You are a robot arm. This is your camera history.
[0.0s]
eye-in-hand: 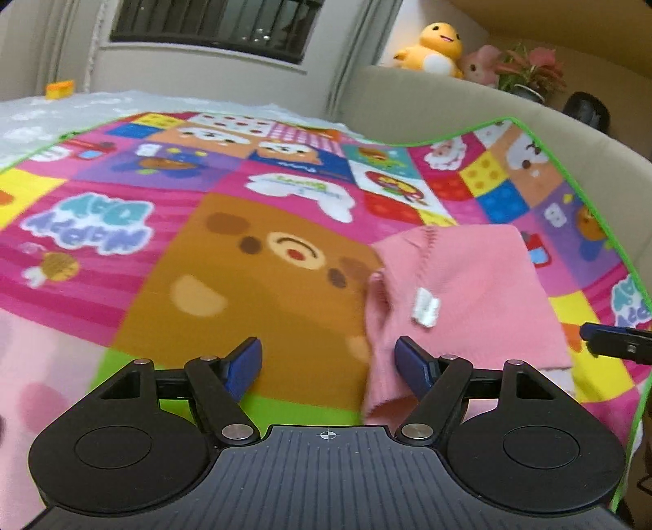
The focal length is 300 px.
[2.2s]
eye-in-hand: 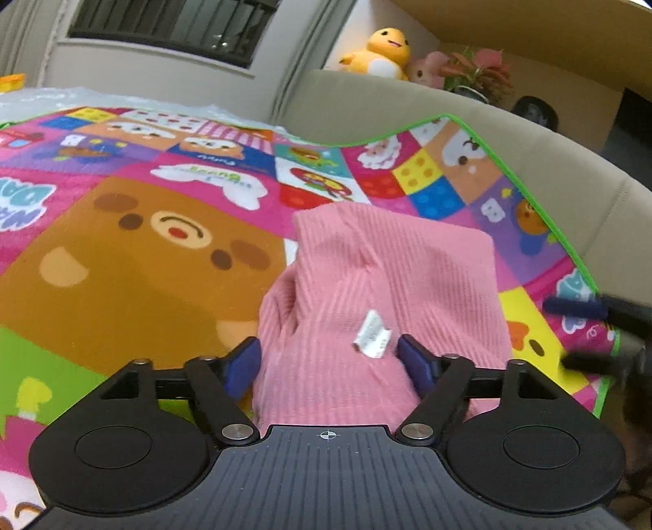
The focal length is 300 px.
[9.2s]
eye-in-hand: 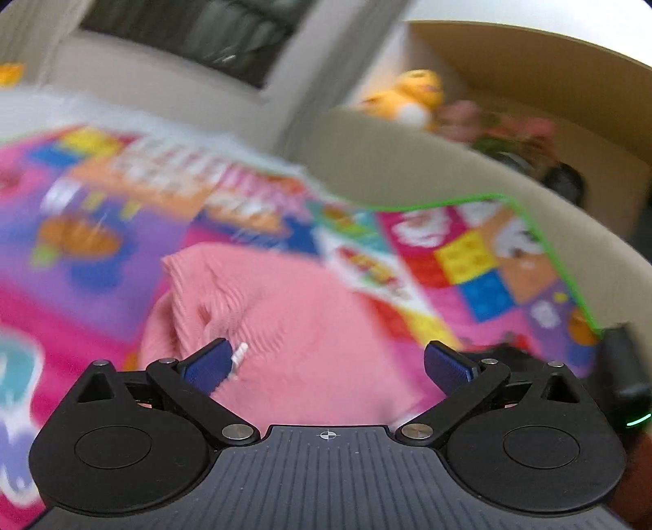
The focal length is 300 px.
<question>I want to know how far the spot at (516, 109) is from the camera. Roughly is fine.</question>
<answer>Approx. 110 centimeters</answer>
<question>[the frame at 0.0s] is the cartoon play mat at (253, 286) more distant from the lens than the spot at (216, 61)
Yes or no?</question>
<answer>No</answer>
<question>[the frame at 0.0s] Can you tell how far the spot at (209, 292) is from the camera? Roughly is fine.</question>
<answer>Approx. 18 centimeters</answer>
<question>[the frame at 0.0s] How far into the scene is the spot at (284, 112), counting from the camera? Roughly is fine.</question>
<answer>Approx. 104 centimeters</answer>
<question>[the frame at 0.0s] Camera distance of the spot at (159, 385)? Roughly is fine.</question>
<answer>Approx. 8 centimeters</answer>
